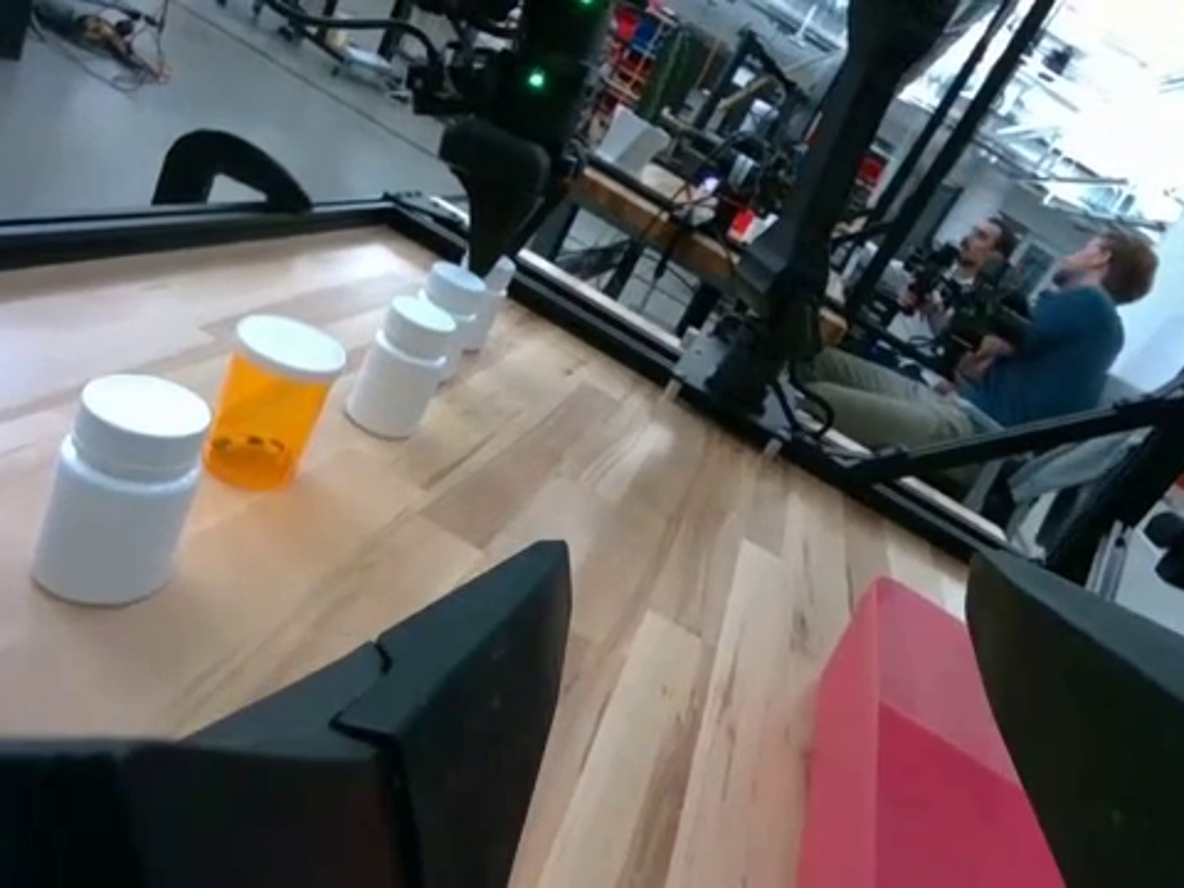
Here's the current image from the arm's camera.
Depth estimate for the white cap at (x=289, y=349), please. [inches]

13 in.

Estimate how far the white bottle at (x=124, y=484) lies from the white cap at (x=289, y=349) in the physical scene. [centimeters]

They're about 11 cm apart.

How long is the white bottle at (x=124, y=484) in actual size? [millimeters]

76 mm end to end.

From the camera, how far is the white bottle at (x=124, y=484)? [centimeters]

It's about 25 cm away.

